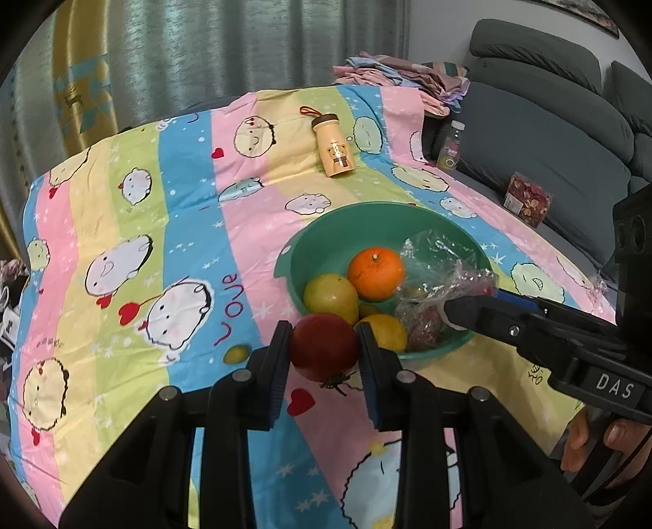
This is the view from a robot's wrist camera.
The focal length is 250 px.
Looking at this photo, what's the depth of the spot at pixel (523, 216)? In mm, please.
The depth is 485mm.
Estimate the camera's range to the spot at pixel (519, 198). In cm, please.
The camera is 47.2cm from the spot at pixel (519, 198).
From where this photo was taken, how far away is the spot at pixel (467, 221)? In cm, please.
42.9cm or so.
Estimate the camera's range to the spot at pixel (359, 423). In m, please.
Looks like 0.185m.
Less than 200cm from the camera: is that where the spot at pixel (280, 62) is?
Yes
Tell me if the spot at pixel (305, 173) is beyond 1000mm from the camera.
No
